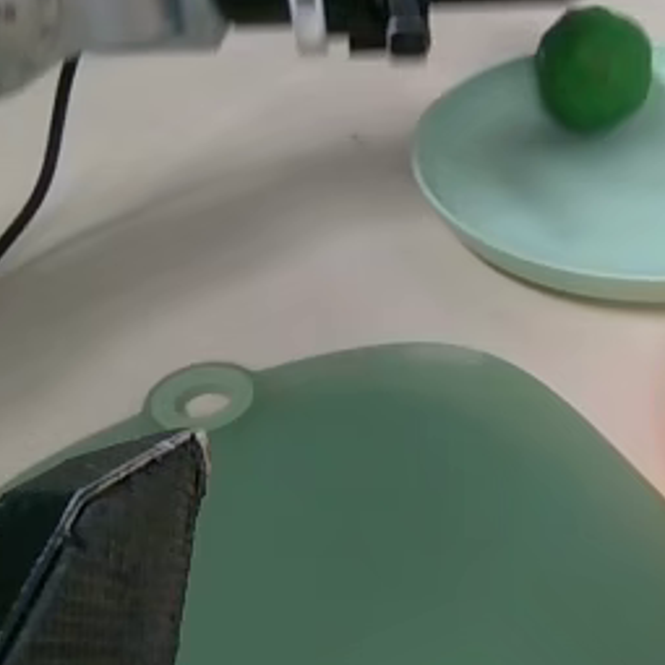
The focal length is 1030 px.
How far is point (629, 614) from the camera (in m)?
0.281
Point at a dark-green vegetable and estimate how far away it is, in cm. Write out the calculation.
Pixel: (593, 66)
Opposite edges: (548, 115), (638, 25)
Apparent size = √((638 - 548)² + (115 - 25)²) = 127 px
Actual size ≈ 5.5 cm
Distance from the camera = focal length × actual size / apparent size = 1030 × 5.5 / 127 = 44.6 cm
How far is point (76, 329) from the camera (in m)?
0.379
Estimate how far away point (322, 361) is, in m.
0.362
